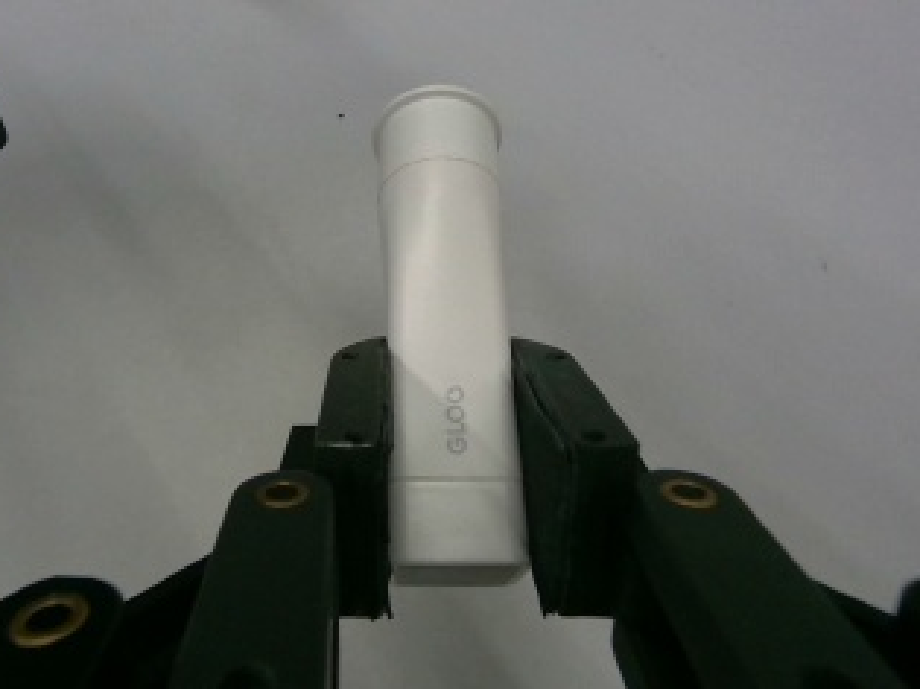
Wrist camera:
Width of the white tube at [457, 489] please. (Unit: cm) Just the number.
1.6
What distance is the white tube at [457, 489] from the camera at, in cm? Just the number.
7.9
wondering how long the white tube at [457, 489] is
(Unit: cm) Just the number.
7.3
